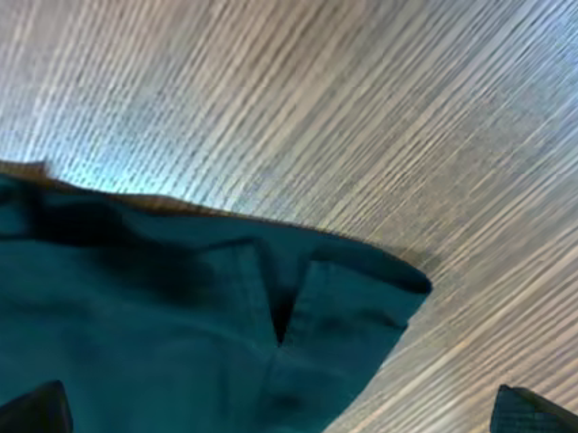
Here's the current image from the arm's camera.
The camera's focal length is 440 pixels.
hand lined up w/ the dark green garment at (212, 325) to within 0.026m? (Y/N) N
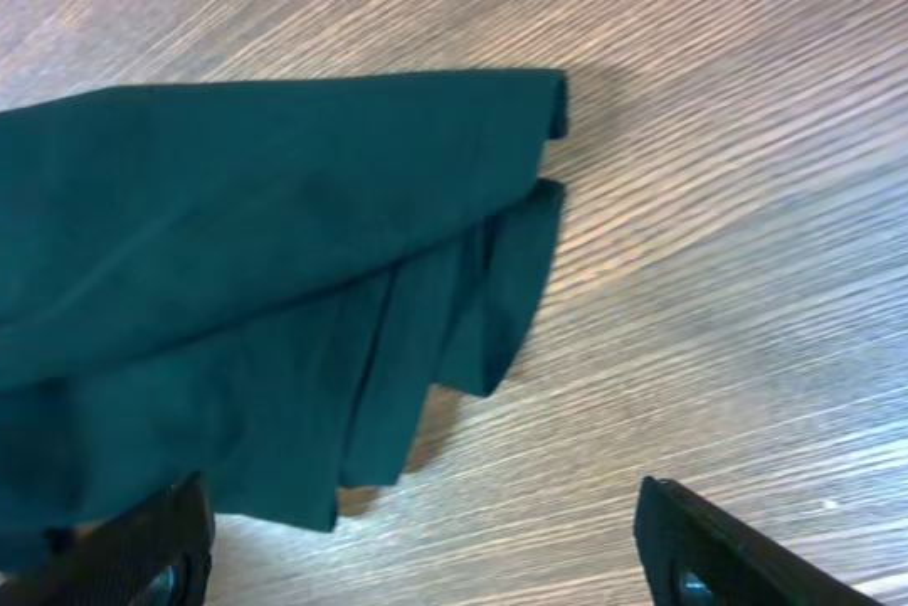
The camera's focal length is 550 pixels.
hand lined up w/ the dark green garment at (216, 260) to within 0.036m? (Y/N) N
